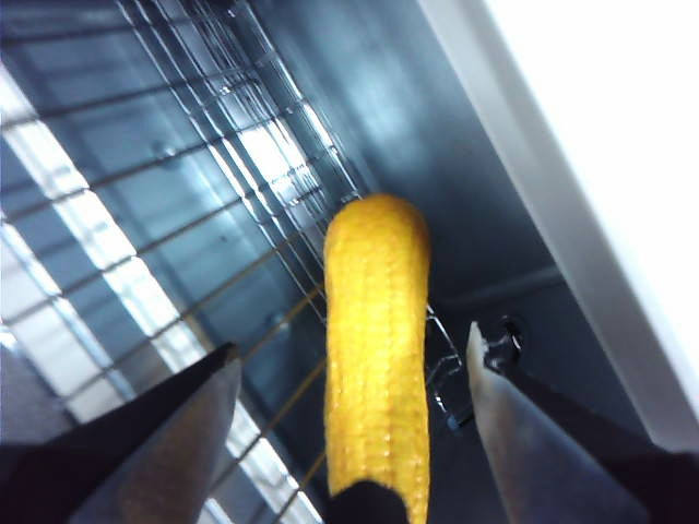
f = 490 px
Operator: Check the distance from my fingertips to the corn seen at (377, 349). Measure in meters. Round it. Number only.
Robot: 0.01
